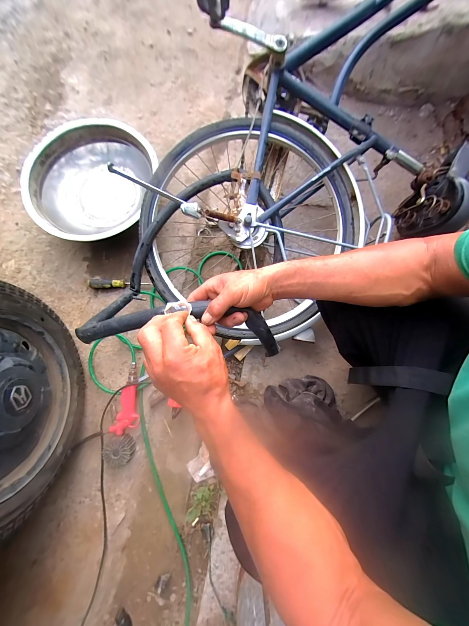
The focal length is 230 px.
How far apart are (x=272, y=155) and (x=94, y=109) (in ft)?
2.267

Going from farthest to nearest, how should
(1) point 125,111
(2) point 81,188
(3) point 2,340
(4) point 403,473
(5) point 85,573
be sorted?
(1) point 125,111 > (2) point 81,188 > (5) point 85,573 > (3) point 2,340 > (4) point 403,473

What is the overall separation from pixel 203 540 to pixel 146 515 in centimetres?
16.1

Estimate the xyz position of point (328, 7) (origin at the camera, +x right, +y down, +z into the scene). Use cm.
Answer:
(31.9, -103.7, 78.2)

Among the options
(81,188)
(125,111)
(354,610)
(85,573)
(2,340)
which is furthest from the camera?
(125,111)

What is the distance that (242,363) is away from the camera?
26.57 inches

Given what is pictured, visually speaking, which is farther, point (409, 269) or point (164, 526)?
point (164, 526)

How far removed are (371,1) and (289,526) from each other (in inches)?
42.64

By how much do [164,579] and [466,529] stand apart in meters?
0.700

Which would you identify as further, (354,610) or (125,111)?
(125,111)

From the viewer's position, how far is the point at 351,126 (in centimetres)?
58.6

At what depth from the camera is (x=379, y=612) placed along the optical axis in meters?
0.191

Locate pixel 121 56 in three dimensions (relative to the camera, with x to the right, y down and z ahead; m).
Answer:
(-0.422, -0.957, 0.861)

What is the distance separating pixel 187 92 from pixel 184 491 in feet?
4.297

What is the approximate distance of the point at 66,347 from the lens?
59.2cm

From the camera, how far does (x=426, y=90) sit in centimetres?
78.6

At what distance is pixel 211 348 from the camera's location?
0.915 feet

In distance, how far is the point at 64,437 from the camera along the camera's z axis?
52.9cm

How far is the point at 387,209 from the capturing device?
2.480 ft

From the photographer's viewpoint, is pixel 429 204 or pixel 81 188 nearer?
pixel 429 204

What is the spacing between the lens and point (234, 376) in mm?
665

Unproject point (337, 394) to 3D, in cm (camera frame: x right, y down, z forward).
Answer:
(28.8, 22.7, 64.1)

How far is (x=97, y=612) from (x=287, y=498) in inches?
28.39
